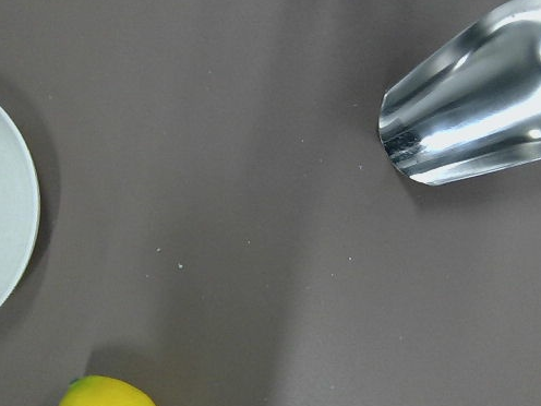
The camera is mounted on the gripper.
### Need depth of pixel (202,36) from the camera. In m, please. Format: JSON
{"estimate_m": 0.360}

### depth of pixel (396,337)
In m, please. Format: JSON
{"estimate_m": 0.340}

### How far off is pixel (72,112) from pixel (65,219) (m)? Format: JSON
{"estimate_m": 0.078}

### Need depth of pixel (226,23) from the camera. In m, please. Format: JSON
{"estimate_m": 0.358}

